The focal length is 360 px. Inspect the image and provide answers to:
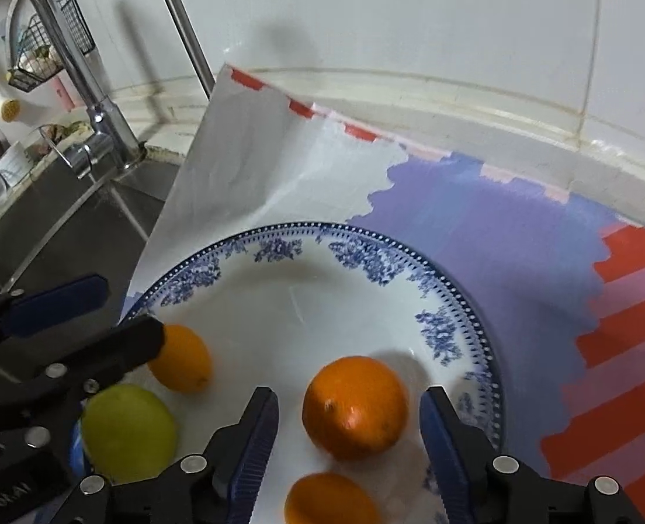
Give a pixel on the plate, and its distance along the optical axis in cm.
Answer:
(467, 341), 14.8 cm

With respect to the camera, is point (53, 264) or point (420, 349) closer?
point (420, 349)

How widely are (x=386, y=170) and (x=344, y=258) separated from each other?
0.302ft

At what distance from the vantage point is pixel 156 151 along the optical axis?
421 mm

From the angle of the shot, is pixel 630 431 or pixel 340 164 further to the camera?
pixel 340 164

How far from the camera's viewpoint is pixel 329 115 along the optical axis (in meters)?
0.267

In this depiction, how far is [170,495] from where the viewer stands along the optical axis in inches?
2.38

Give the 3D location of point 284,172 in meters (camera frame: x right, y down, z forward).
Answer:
(-0.029, -0.069, 0.272)

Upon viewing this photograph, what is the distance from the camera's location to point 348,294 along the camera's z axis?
0.615 feet

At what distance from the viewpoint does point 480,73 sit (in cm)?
19.5

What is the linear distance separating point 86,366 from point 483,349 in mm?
158

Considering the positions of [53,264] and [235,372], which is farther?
[53,264]

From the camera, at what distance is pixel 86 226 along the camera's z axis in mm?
378

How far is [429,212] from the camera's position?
0.219 m

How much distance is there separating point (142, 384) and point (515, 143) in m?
0.272

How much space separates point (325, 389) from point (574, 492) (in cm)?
9.1

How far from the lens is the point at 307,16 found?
0.237 metres

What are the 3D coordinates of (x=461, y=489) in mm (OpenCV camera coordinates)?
(32, 52, 67)
